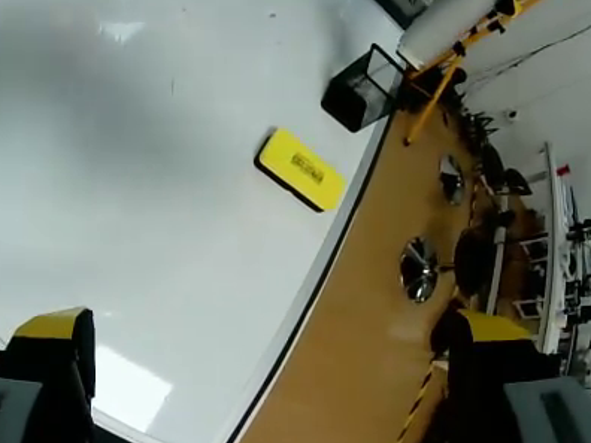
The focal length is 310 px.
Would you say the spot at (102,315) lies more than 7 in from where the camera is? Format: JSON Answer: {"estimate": true}
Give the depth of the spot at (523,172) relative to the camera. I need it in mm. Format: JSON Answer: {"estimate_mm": 2701}
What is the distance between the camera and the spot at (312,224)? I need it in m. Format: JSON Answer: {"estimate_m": 0.387}
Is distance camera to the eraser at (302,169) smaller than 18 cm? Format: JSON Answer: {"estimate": false}
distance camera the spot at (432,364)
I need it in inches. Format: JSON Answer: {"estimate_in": 66.8}
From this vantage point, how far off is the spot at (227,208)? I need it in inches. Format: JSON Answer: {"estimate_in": 13.0}
